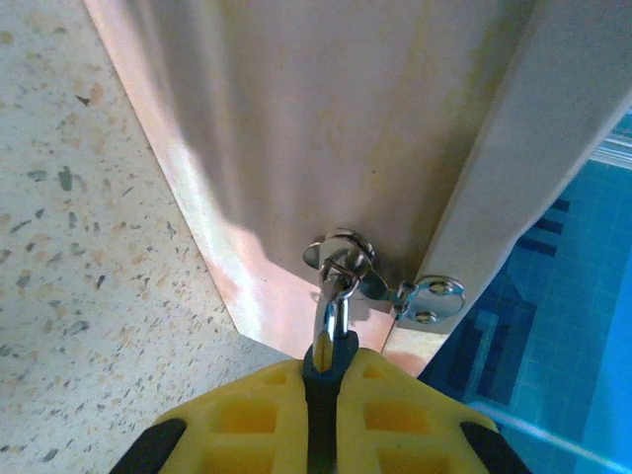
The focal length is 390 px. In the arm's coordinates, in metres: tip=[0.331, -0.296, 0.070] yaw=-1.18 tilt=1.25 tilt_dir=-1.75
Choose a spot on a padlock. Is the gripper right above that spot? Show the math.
Padlock: at (323, 345)
Going straight down, the gripper lands at: (125, 295)
Error right in the picture ≈ 0.003 m
Error up in the picture ≈ 0.014 m (measured in the arm's xy plane; from this camera angle, the point appears below the landing spot)
Picture right, in the arm's axes = (cos(yaw), sin(yaw)) = (cos(-1.18), sin(-1.18)) = (0.381, -0.925)
Picture up, in the arm's axes = (-sin(yaw), cos(yaw)) = (0.925, 0.381)
Move = error right × picture right + error up × picture up = 0.003 × (0.381, -0.925) + 0.014 × (0.925, 0.381) = (0.014, 0.003) m
Target = tip + move = (0.331, -0.296) + (0.014, 0.003) = (0.345, -0.293) m
Distance to move = √(0.014² + 0.003²) = 0.014 m
Lined up (within 0.02 m)? 0.014 < 0.02, so yes
